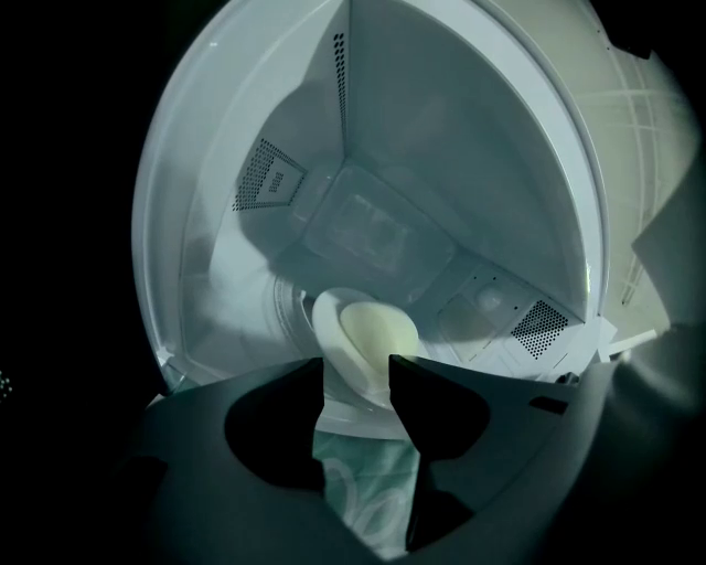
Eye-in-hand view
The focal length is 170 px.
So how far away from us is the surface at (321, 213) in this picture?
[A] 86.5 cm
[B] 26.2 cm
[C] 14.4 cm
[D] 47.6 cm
[B]
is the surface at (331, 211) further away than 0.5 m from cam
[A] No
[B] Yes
[A]
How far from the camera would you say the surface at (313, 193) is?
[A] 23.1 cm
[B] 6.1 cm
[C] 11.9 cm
[A]
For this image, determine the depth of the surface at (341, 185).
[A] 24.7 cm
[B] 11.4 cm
[A]
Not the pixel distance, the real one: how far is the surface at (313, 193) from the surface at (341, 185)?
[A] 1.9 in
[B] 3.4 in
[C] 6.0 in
[A]
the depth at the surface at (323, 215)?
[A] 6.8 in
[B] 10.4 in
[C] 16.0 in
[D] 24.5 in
[B]
